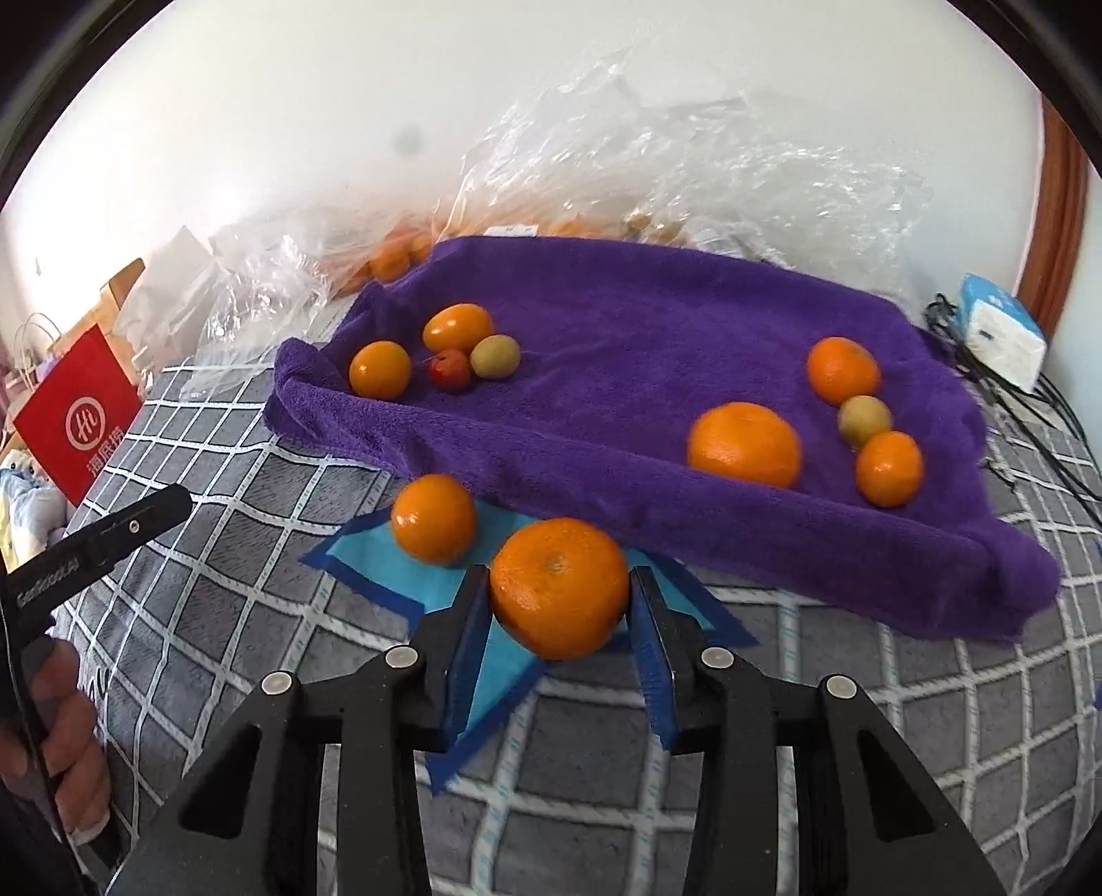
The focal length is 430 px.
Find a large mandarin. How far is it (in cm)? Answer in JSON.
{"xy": [560, 586], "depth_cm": 10.3}
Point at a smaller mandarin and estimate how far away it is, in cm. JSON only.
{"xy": [433, 517], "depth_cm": 13.8}
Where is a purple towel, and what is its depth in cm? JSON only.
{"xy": [620, 331], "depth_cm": 23.9}
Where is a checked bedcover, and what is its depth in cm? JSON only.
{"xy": [241, 551], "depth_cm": 15.6}
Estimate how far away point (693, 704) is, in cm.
6.7
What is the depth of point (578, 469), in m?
0.137
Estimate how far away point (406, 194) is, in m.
0.386
